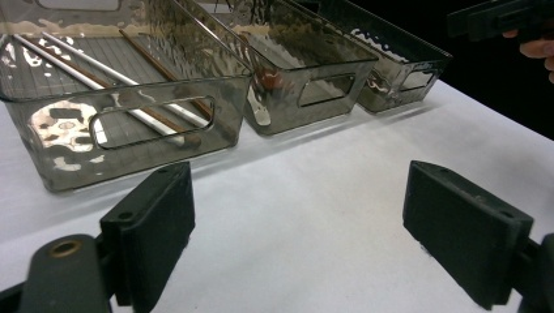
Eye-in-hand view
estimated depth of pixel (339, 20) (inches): 21.7
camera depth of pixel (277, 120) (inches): 11.2
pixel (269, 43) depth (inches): 18.9
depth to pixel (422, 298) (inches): 7.9
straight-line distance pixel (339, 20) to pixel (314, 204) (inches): 17.5
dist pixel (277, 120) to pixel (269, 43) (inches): 9.9
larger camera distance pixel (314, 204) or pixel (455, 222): pixel (314, 204)
